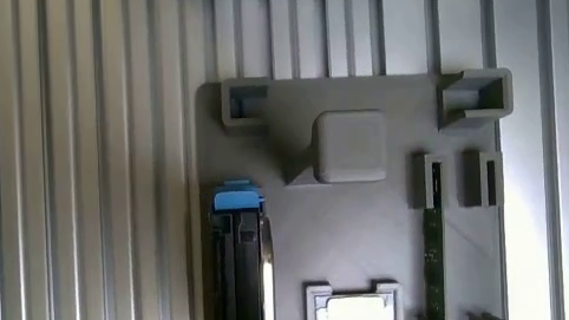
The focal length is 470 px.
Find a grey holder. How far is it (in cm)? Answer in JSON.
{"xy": [475, 97], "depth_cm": 30.6}
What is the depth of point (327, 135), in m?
0.182
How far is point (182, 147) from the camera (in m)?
0.329
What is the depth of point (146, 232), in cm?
32.9
